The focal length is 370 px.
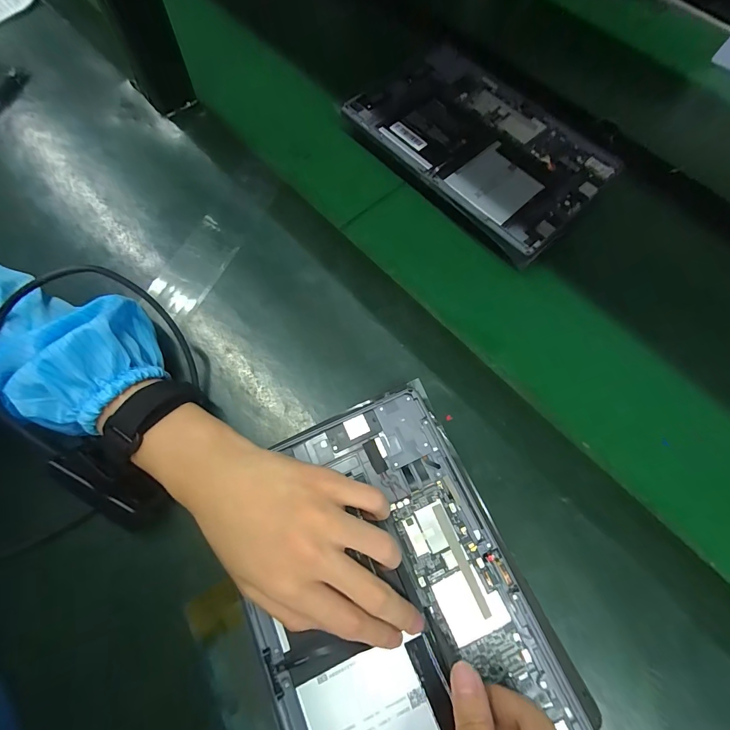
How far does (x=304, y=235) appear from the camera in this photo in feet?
1.168

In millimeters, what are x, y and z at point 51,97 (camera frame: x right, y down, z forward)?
(-379, -324, 442)

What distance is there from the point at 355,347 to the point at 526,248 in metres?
0.184

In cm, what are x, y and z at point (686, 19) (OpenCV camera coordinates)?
(50.2, -54.0, 57.2)

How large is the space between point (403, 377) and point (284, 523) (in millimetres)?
146

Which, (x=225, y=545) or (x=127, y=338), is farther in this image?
(x=127, y=338)

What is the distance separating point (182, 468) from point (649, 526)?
1.066ft

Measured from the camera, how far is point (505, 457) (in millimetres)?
287

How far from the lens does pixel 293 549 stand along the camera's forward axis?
20.2 centimetres

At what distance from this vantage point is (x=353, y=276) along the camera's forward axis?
33.9 cm

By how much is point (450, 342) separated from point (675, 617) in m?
0.243

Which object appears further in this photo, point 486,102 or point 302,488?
point 486,102

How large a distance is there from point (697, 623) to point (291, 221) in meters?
0.447

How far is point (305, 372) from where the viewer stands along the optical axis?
0.309 meters

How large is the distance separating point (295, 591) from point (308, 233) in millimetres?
297

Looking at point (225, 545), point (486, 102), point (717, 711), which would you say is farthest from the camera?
point (486, 102)

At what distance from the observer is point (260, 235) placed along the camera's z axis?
1.165 ft

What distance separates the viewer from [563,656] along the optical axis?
23.8cm

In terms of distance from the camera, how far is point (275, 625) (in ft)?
0.770

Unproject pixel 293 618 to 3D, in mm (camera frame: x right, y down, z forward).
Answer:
(-42, 151, 217)

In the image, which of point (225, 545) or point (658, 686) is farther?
point (658, 686)

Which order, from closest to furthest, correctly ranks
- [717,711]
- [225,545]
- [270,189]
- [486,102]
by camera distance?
[225,545], [717,711], [270,189], [486,102]

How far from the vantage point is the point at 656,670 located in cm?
24.0
